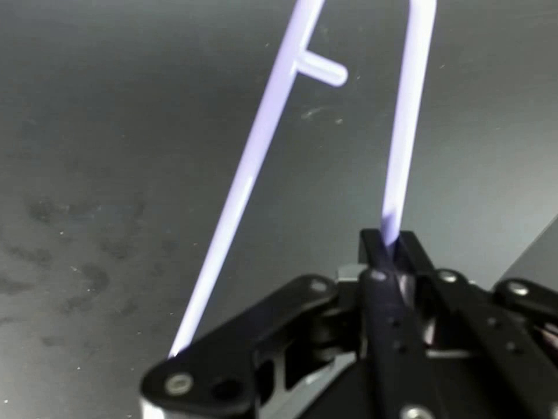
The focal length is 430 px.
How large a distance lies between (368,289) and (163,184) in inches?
8.39

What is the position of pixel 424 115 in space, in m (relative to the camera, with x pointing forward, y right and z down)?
(0.332, 0.116, -0.075)

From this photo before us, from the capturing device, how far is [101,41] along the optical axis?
0.25 metres

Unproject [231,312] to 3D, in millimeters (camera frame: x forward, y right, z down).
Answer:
(365, -40, 87)

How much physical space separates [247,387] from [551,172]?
0.42 m

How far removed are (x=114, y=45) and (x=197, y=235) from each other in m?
0.14

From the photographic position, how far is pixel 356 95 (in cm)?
31.0

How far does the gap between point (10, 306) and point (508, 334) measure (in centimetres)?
32.4

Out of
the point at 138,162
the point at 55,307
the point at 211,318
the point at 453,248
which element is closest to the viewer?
the point at 138,162

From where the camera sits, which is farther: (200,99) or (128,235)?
(128,235)

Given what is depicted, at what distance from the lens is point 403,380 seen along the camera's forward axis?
0.246ft

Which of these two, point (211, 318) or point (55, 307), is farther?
point (211, 318)

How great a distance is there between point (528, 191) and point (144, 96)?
1.162ft

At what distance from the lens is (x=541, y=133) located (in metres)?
0.37

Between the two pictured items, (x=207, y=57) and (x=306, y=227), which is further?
(x=306, y=227)

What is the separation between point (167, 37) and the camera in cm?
26.1

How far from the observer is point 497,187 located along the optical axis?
15.21 inches

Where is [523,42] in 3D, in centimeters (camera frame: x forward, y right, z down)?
(32.9, 19.6, -13.4)

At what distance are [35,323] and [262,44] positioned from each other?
0.25 m

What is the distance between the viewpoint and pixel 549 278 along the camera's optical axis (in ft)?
2.07

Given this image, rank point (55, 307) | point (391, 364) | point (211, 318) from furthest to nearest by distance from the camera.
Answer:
point (211, 318) → point (55, 307) → point (391, 364)

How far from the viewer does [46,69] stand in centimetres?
25.3

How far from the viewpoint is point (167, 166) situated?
295mm
